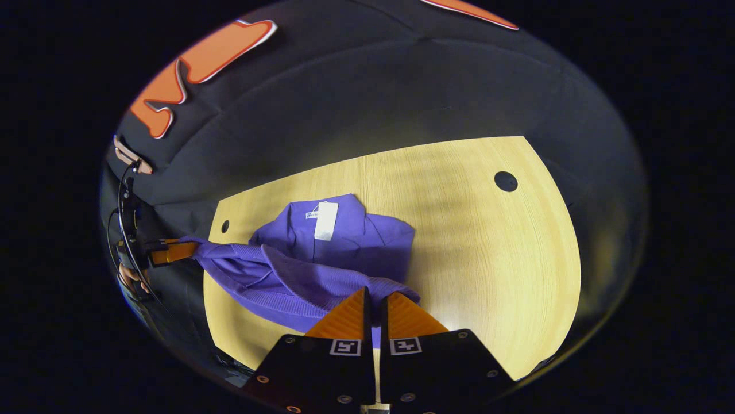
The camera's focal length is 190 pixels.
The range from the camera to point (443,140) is 37.1 cm.
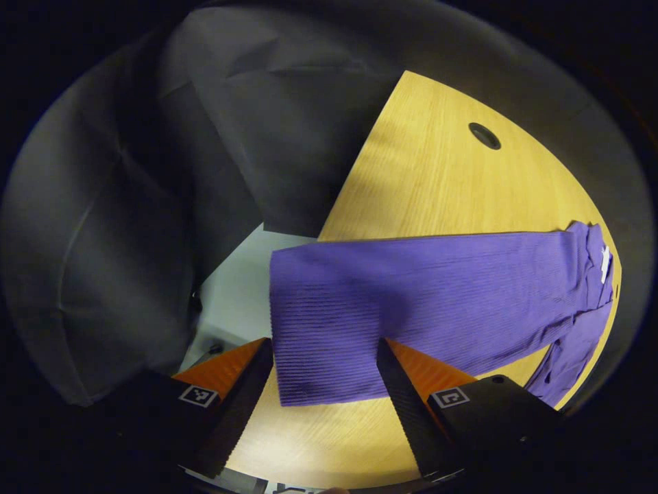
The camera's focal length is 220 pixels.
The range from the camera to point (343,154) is 46.3 cm.
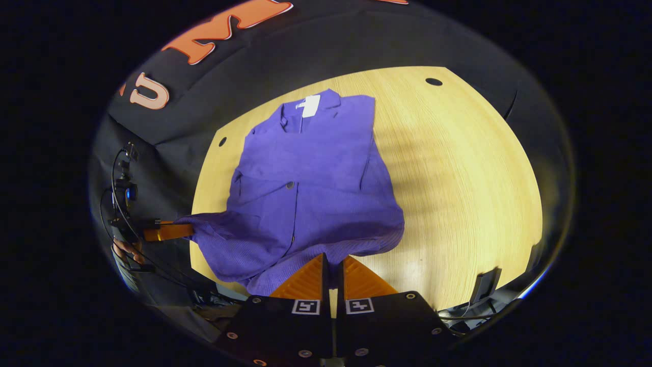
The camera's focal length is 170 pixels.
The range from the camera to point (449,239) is 19.6 cm.
